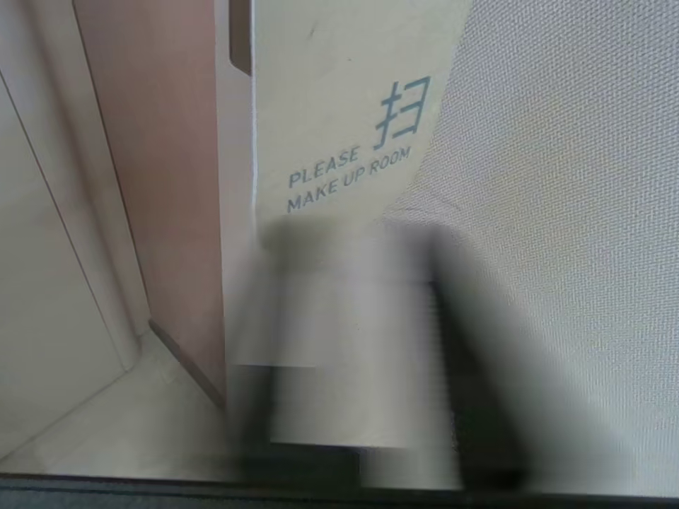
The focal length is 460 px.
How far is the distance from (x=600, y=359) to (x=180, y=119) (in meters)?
0.435

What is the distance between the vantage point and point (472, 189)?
8.00 inches

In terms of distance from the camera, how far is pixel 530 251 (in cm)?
20.0

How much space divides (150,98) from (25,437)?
753mm

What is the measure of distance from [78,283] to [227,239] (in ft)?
1.457

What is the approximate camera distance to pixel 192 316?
2.586 feet

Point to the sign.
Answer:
(344, 106)

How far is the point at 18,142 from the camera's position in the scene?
512 mm

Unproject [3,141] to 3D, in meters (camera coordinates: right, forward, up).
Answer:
(-0.382, 0.498, 0.129)

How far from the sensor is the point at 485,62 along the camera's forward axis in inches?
6.63

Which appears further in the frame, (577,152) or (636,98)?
(577,152)

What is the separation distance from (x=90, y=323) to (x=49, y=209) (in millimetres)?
279

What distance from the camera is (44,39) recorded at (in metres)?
0.493

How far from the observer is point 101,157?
0.669 meters

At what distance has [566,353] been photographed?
0.217 meters

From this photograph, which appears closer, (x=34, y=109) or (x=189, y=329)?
(x=34, y=109)

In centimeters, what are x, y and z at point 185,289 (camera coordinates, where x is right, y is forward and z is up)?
(-25.7, 75.0, -5.9)
